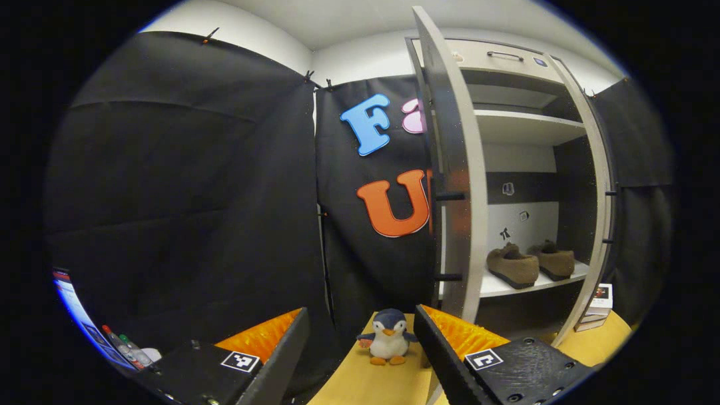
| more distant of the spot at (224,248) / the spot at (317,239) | the spot at (317,239) |
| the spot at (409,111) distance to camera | 1.017 m |
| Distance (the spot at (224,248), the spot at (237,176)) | 0.298 m |
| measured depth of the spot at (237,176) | 0.694 m |
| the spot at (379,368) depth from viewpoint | 0.516 m |
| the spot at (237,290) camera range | 0.645 m |
